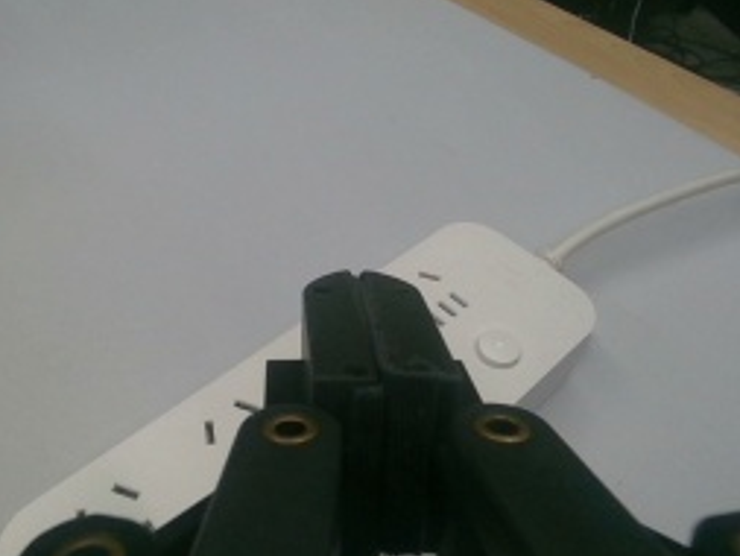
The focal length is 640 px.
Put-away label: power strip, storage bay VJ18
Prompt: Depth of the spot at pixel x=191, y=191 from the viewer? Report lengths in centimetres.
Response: 29.7

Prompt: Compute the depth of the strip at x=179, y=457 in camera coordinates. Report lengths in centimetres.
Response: 18.5

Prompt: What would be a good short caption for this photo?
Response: Gripper above a power strip

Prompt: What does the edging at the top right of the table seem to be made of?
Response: It seems to be made of wood or a wood-look material.

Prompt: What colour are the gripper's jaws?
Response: Black

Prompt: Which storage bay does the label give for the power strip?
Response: VJ18

